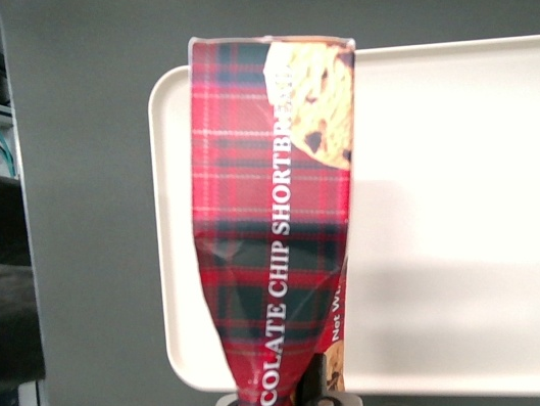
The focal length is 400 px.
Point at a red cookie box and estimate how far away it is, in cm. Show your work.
Pixel: (266, 197)
Endpoints: (198, 259), (345, 259)
Span in the image = 345 - 198 = 147 px
True span ≈ 3.2 cm
Distance = focal length · true span / span in the image = 400 · 3.2 / 147 = 8.7 cm
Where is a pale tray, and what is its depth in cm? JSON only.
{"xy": [481, 216], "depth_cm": 29.3}
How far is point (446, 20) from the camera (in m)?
0.284
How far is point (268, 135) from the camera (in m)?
0.084
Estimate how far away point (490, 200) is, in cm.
29.1
